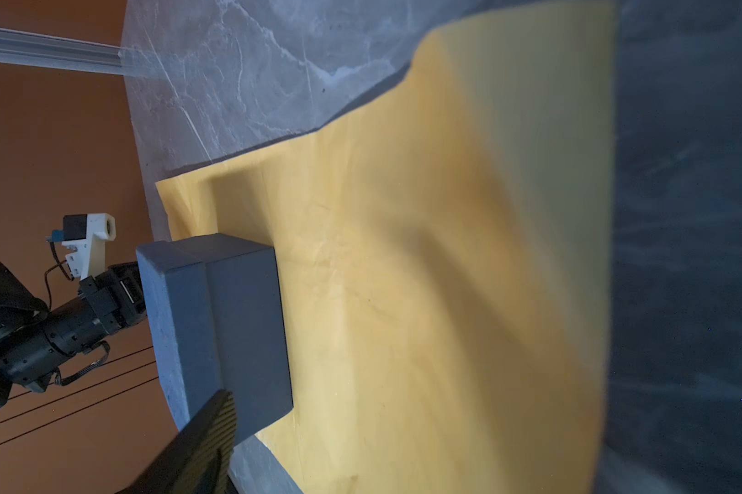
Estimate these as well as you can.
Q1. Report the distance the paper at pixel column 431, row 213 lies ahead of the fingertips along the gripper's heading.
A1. 4.8 cm

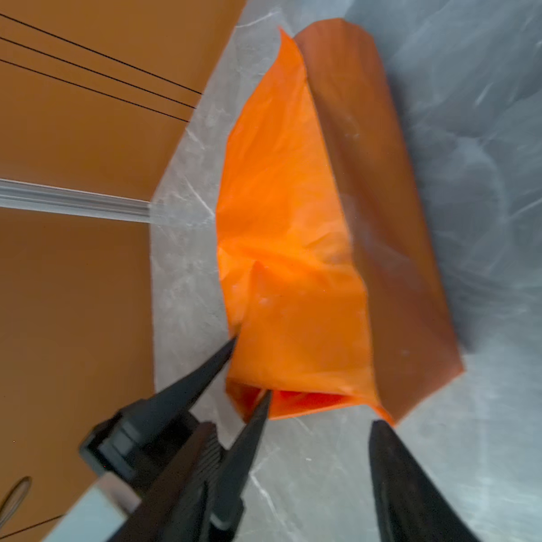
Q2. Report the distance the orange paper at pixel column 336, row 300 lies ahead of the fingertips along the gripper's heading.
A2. 5.7 cm

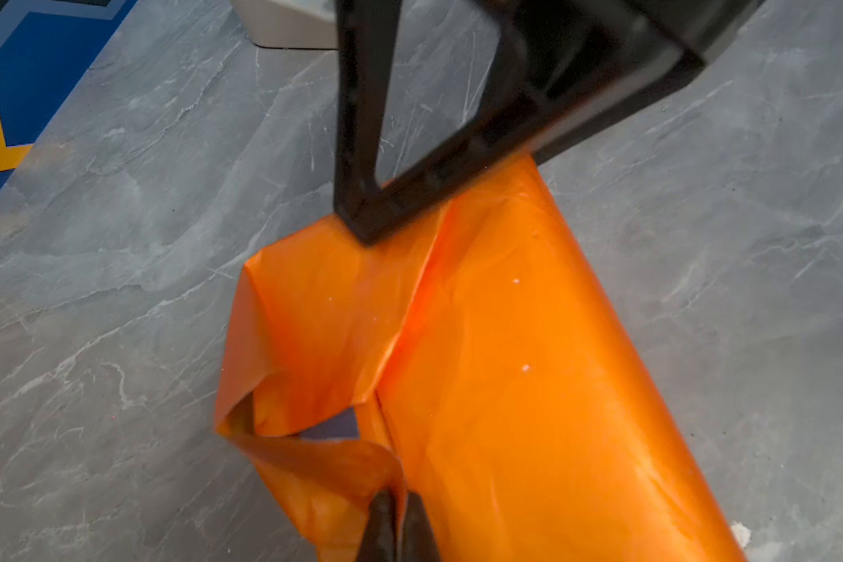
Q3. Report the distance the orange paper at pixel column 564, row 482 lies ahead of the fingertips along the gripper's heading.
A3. 0.6 cm

